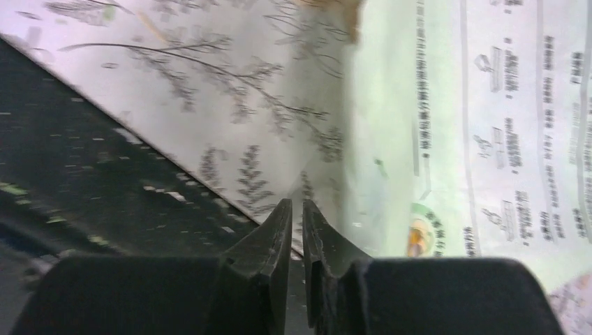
> Could you check if the spot at column 277, row 28 is closer to the camera than 33 centimeters? Answer yes or no.
Yes.
> camera to the spot at column 55, row 95 distance pls
The depth is 11.7 centimeters.
> Let me check the distance from the spot at column 397, row 190 to the spot at column 206, row 176.
Best guess: 9.9 centimeters.
> is the spot at column 101, row 176 closer than 5 centimeters to the camera
Answer yes or no.
No.
> What's the z-distance of the spot at column 454, row 234 from the camera?
Roughly 17.6 centimeters from the viewpoint.
> The spot at column 336, row 20 closer than 7 centimeters to the lens? Answer yes or no.
No.
> I'm trying to figure out if the spot at column 206, row 176 or the spot at column 397, row 190 is closer to the camera. Which?
The spot at column 206, row 176 is in front.
